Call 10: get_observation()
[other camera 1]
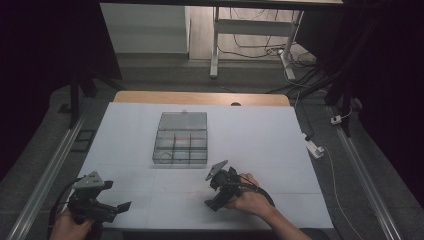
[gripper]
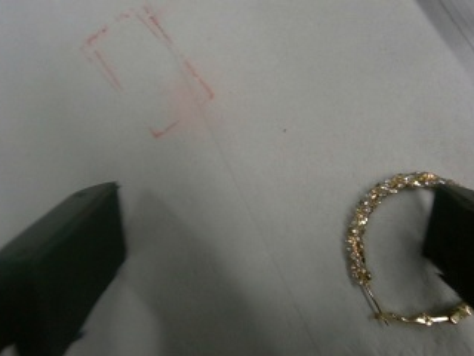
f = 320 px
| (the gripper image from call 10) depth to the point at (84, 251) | 2.7 inches |
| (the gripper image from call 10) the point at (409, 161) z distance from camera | 3.9 inches |
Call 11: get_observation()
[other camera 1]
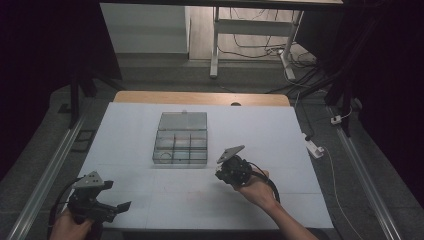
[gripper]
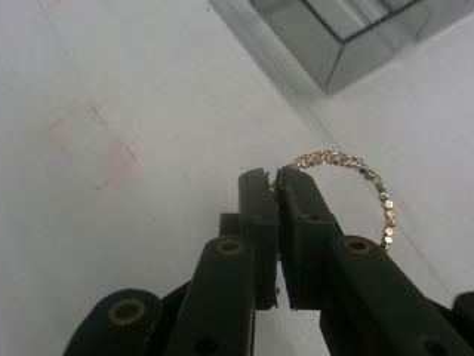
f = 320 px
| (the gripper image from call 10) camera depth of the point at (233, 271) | 3.8 inches |
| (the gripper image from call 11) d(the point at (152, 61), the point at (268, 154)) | 3.2 inches |
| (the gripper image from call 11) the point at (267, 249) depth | 3.1 inches |
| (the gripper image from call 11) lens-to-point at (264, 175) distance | 4.3 inches |
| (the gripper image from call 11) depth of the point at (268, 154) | 6.1 inches |
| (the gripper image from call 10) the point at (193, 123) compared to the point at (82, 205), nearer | The point at (82, 205) |
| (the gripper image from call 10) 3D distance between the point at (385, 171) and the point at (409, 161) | 0.3 inches |
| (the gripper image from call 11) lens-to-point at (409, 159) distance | 6.0 inches |
